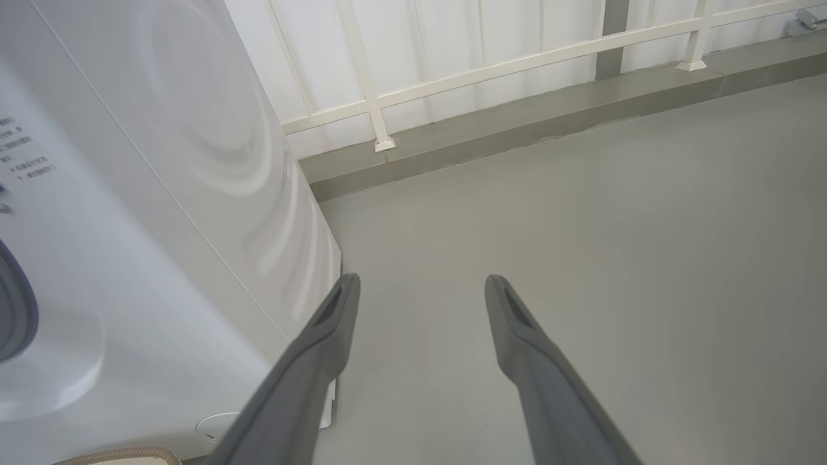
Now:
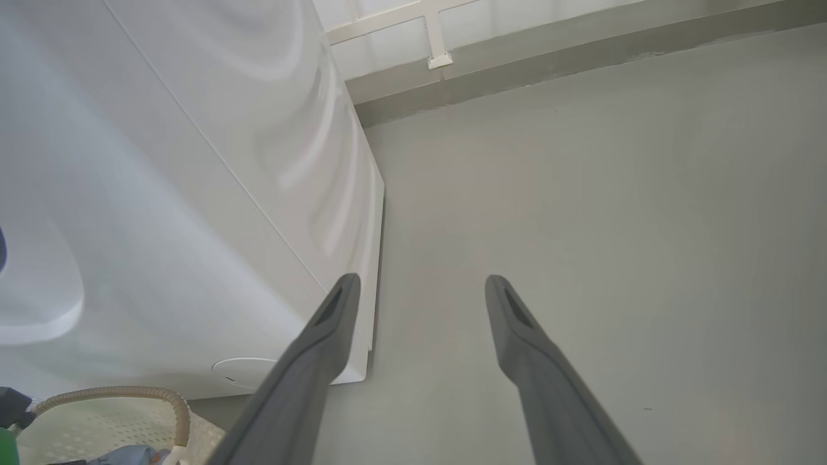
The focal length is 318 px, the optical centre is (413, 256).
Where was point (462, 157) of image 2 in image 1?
[406, 225]
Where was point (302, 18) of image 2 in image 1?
[270, 137]
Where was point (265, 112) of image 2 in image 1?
[247, 219]
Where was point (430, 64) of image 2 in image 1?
[376, 148]
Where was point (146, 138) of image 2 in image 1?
[179, 257]
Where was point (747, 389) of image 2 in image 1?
[620, 395]
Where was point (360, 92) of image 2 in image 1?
[314, 171]
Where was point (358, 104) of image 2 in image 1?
[313, 183]
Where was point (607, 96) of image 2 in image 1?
[518, 172]
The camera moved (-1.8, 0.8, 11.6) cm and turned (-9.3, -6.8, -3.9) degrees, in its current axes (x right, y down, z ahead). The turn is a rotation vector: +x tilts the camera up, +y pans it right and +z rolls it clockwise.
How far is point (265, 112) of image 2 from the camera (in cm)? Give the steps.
Same point in image 1: (247, 219)
Lens distortion: small
Without the rotation = (247, 219) rotated by (9.3, 6.8, 3.9) degrees = (292, 159)
Disparity in y = 159 - 112 = 47 px
Pixels from centre = 159 - 256 = -97 px
Depth = (focal length * move down - pixels from centre * move ahead) / disparity = (318 * 0.8 - (-97) * 11.6) / 47 = (254.4 - (-1125.2)) / 47 = 1379.6 / 47 = 29.4 cm
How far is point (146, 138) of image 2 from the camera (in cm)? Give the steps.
Same point in image 1: (179, 257)
Lens distortion: small
Without the rotation = (179, 257) rotated by (9.3, 6.8, 3.9) degrees = (232, 193)
Disparity in x = 232 - 146 = 86 px
Pixels from centre = 232 - 413 = -181 px
Depth = (focal length * move right - pixels from centre * move ahead) / disparity = (318 * (-1.8) - (-181) * 11.6) / 86 = (-572.4 - (-2099.6)) / 86 = 1527.2 / 86 = 17.8 cm
